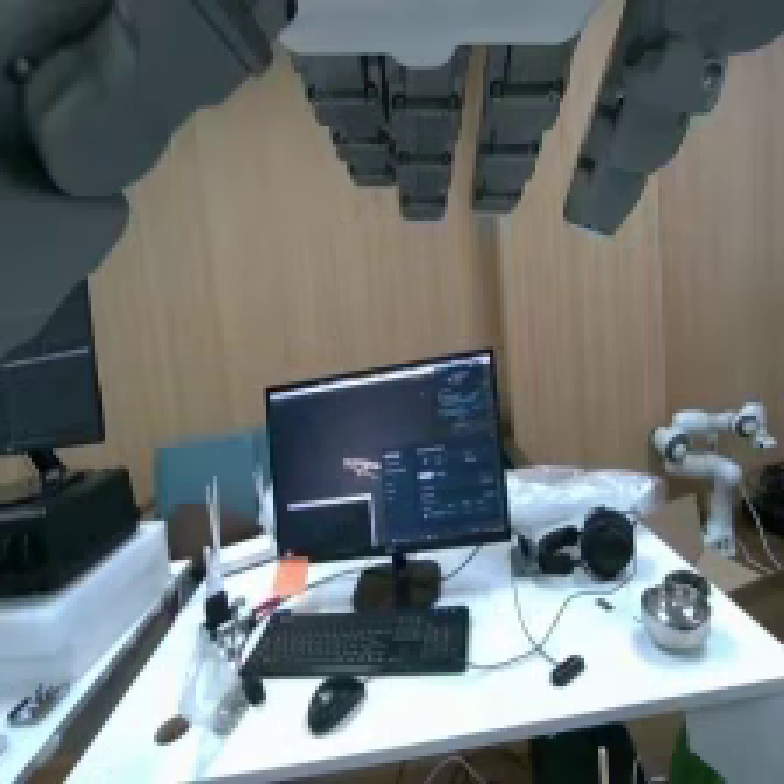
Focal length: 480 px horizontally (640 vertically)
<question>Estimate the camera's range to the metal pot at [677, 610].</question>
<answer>Close to 84.5 cm.</answer>
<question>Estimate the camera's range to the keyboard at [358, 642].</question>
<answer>Close to 96.5 cm.</answer>
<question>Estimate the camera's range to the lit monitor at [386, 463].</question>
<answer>Close to 111.0 cm.</answer>
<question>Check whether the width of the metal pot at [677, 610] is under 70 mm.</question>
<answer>no</answer>
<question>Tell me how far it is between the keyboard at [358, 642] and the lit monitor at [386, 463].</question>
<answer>~29.8 cm</answer>
